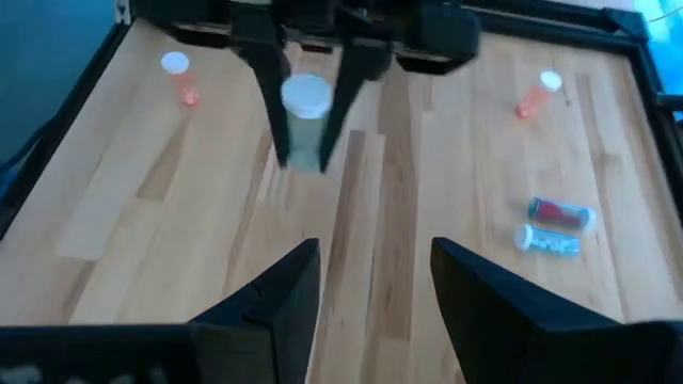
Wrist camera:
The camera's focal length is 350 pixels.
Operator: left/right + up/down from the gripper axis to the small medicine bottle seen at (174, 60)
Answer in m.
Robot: 0.198 left, 0.059 up
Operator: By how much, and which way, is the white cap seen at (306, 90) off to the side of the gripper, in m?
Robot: 0.033 left
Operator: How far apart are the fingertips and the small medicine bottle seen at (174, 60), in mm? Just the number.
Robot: 363
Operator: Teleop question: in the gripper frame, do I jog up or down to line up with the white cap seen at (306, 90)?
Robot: up
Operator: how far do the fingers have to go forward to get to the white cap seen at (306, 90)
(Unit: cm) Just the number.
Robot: 9.0
